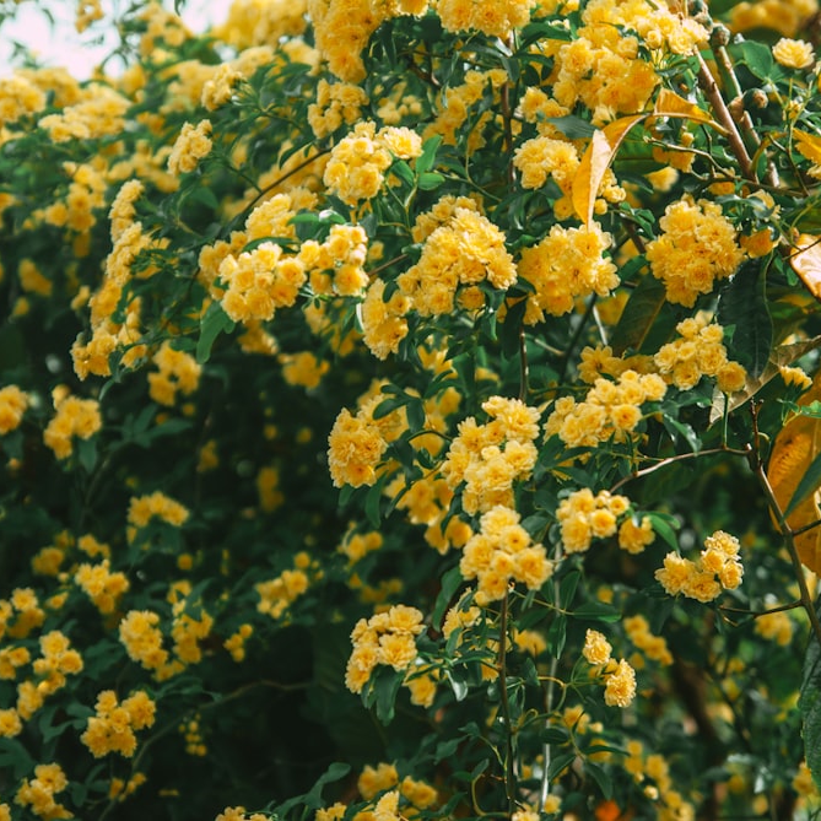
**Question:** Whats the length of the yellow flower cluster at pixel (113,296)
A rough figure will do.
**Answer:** 128 mm

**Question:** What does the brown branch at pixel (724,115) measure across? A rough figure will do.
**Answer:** 8 mm

